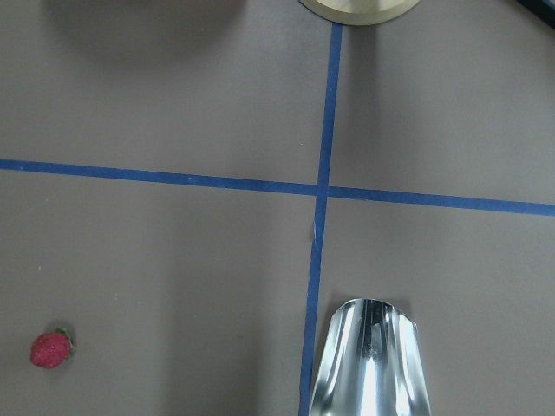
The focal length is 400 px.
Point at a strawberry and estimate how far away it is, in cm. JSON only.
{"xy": [53, 348], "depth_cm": 34.5}
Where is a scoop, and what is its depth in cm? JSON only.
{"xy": [370, 374], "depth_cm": 33.3}
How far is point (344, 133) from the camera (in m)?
0.366
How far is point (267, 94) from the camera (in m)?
0.372
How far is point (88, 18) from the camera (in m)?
0.388
